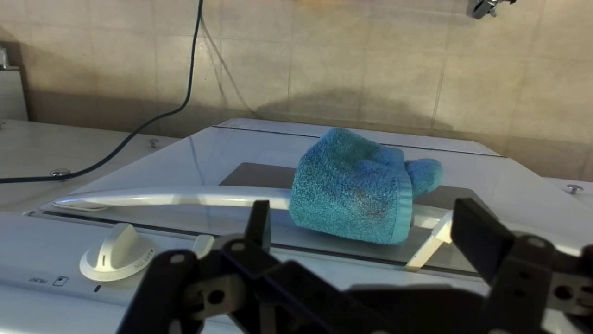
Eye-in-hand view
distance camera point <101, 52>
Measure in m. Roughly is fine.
1.16
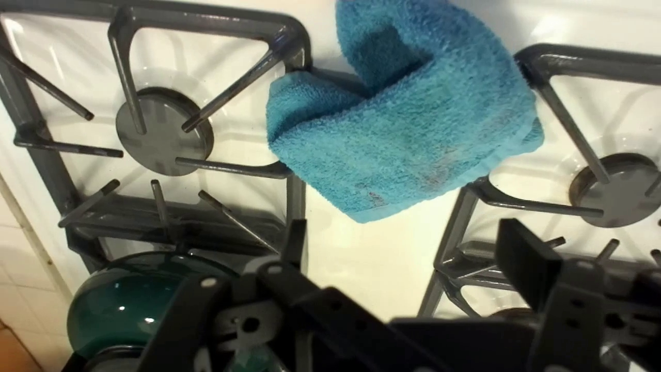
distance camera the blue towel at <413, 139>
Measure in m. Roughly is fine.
0.22
